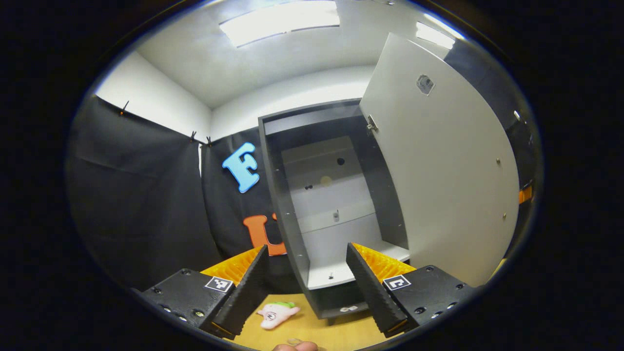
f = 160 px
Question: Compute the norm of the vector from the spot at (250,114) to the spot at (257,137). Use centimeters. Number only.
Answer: 28.2

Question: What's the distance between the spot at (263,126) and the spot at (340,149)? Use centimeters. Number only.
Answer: 17.8

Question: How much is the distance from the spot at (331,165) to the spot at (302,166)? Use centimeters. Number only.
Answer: 5.8

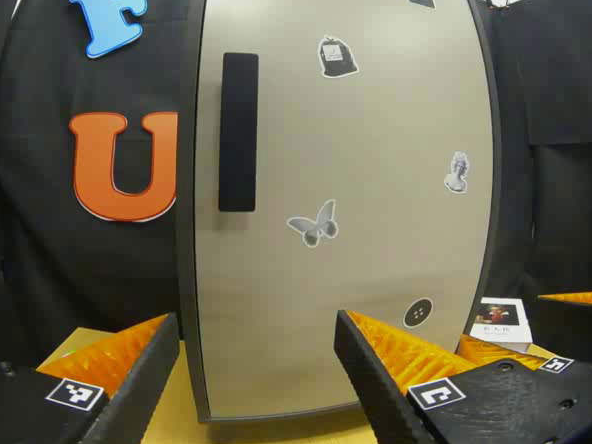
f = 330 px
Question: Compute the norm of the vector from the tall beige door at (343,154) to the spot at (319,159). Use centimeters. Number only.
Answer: 2.5

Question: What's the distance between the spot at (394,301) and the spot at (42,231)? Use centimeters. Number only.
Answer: 80.5

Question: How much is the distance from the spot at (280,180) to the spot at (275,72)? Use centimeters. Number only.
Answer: 11.1

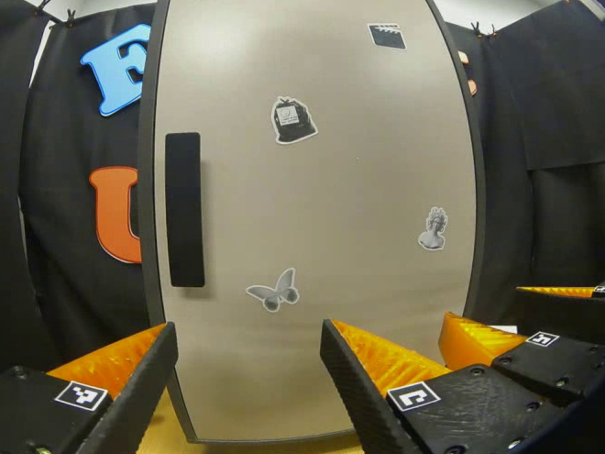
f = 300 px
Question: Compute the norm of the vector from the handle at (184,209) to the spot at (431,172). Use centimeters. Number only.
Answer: 23.8

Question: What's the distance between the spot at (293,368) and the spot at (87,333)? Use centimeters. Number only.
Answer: 75.9

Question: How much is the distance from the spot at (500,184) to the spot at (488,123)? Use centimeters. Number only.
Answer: 22.5

